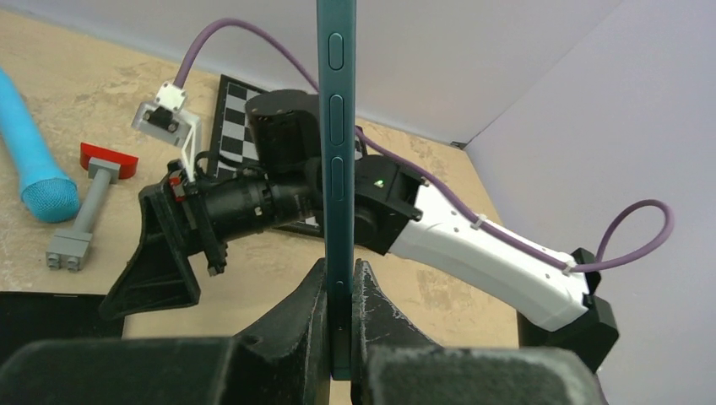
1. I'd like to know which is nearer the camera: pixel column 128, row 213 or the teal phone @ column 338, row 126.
The teal phone @ column 338, row 126.
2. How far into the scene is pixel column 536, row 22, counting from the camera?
81.9 cm.
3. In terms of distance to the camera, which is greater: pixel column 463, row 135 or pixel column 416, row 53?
Pixel column 463, row 135.
